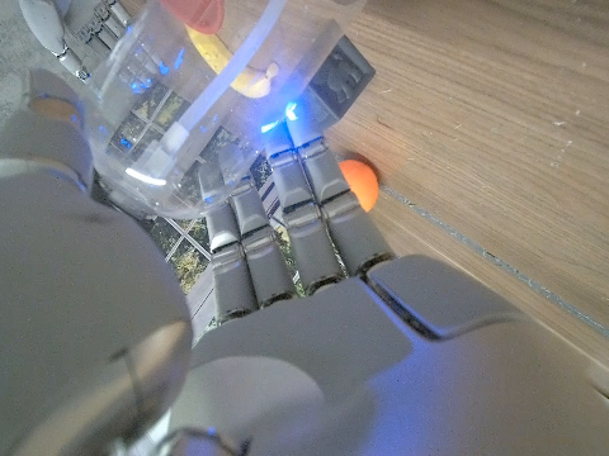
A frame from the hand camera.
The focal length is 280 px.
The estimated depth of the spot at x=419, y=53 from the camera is 22.7 centimetres.
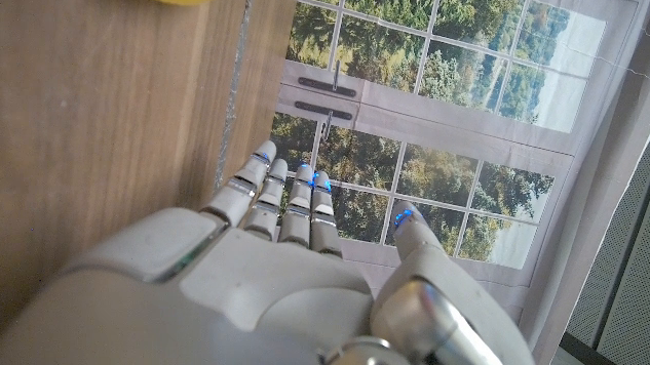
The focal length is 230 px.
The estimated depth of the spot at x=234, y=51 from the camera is 22.1 centimetres.
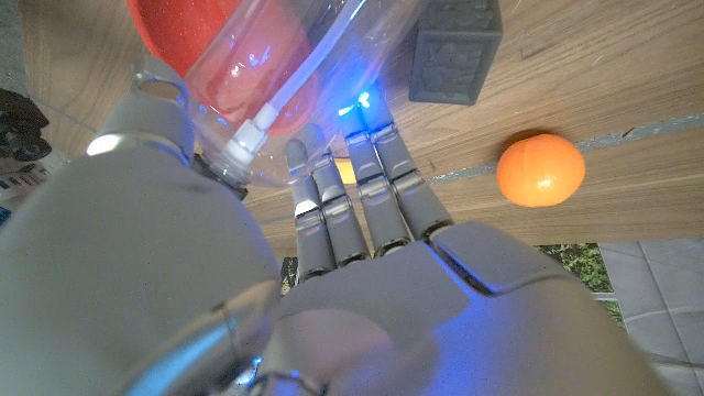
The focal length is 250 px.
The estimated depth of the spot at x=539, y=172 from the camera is 24.7 centimetres.
